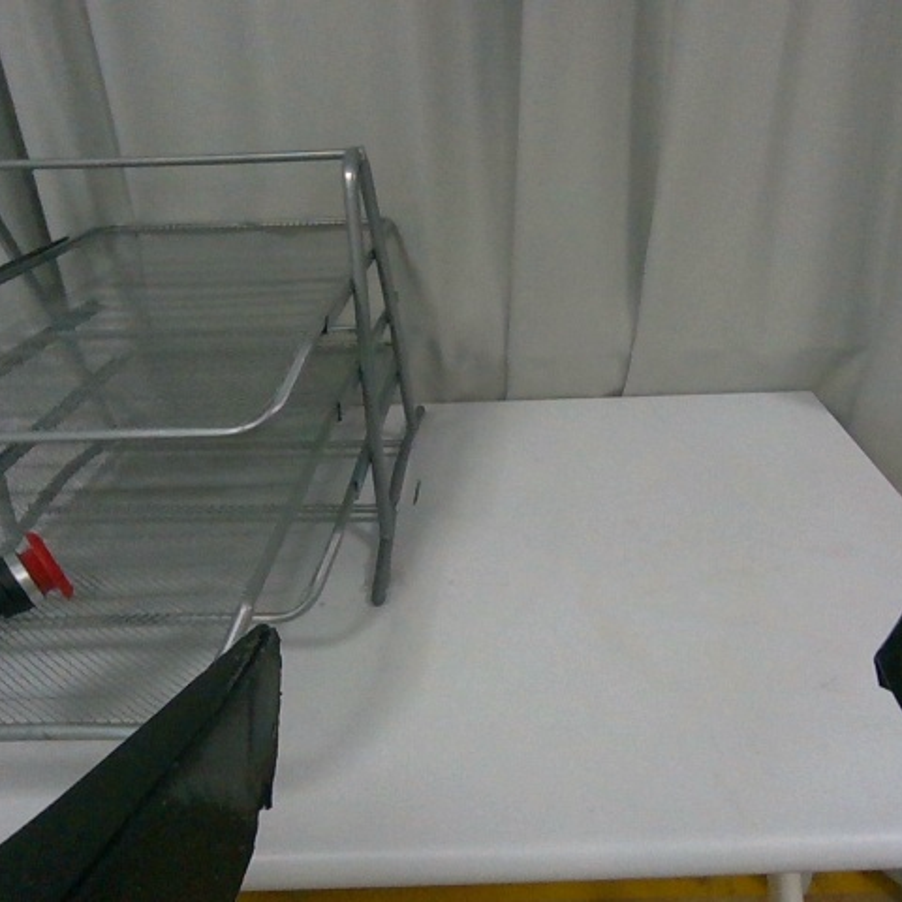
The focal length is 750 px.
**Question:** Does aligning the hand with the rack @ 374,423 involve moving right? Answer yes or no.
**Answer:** No

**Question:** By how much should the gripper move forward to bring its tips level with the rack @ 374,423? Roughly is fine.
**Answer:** Around 39 centimetres

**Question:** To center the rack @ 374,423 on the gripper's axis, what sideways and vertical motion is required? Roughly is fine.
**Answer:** Left by 9 centimetres, then down by 17 centimetres

